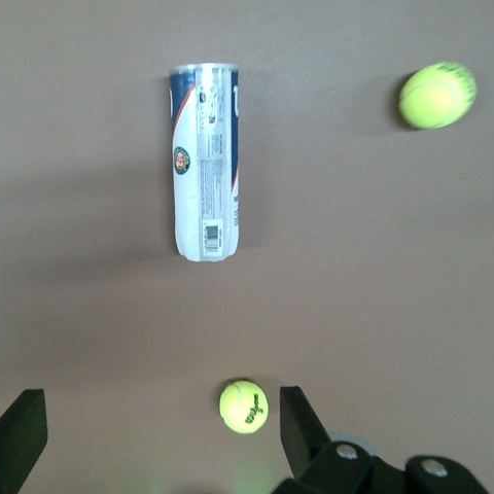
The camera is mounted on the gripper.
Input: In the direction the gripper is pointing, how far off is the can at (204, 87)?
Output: about 10.3 in
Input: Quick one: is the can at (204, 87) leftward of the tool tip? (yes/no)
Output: no
